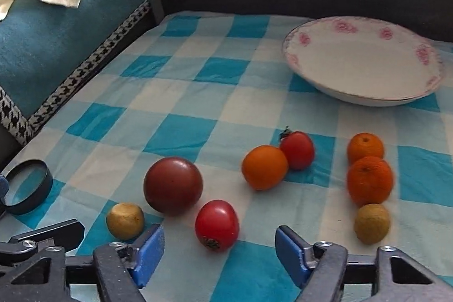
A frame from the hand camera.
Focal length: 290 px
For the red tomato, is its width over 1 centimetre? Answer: yep
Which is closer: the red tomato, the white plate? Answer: Between the red tomato and the white plate, the one that comes first in depth is the red tomato.
